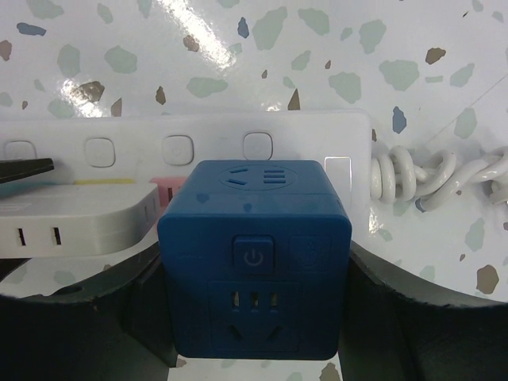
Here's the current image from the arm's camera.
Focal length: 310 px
**Identify which is larger in the physical world, the blue cube plug or the power button.**
the blue cube plug

**Where the power button located at (252, 252) currently is, that's where the power strip located at (57, 220) should go; what's the move in the camera's left/right, up/down and forward/back directions? Answer in inches. Round it.**
right by 3 in, down by 0 in and back by 1 in

**Relative to the power strip, tell me if the blue cube plug is right or left in the image.**
right

